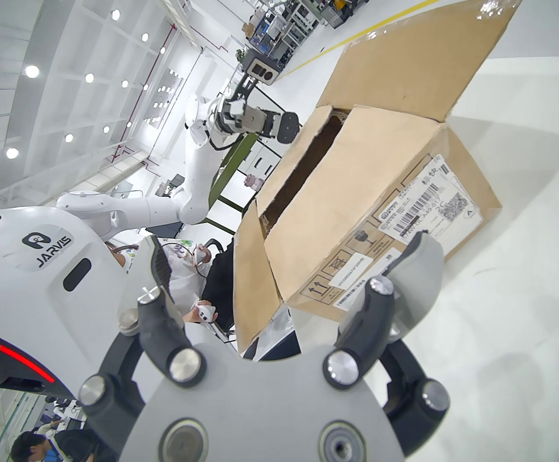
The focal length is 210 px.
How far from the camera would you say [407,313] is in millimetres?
79

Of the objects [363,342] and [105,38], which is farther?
[105,38]

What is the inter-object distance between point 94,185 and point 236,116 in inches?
258.42

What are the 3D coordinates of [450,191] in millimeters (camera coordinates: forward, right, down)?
(191, 175, -29)

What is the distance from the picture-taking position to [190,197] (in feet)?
2.050

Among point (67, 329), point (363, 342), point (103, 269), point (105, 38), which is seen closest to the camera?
point (363, 342)

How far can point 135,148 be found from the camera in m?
5.963

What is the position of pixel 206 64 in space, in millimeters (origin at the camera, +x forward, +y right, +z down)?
(5570, -1758, -4347)

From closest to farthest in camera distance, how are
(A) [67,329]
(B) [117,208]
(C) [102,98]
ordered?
(A) [67,329] → (B) [117,208] → (C) [102,98]

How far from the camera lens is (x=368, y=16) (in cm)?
241.9

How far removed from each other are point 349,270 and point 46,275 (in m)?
0.410

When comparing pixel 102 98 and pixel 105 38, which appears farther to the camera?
pixel 102 98

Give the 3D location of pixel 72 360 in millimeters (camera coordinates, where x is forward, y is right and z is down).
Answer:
(292, -301, 212)

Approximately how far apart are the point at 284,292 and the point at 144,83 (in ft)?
24.828

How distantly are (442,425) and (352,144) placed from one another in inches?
12.47

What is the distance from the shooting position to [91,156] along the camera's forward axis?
4988mm

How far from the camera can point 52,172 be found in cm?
416.7

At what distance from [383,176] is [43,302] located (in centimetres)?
45.2

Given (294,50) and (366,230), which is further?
(294,50)

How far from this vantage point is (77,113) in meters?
4.222

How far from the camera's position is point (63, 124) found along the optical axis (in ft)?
13.154

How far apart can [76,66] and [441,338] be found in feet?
19.911

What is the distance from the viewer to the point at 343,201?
0.221 m
